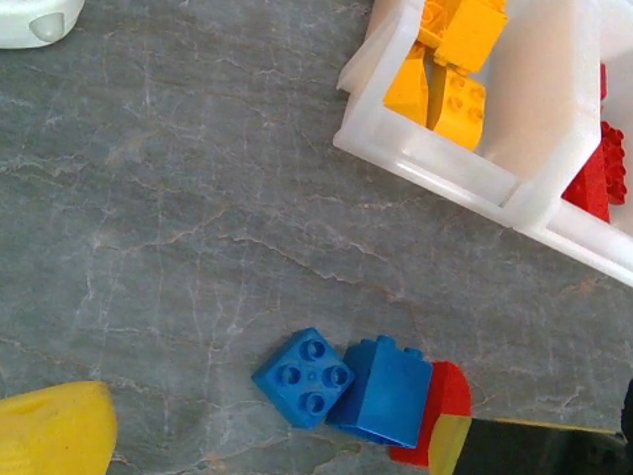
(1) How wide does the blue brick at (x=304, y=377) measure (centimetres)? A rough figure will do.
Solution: Close to 3 centimeters.
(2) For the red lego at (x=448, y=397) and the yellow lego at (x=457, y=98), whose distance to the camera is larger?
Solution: The yellow lego is the farther one.
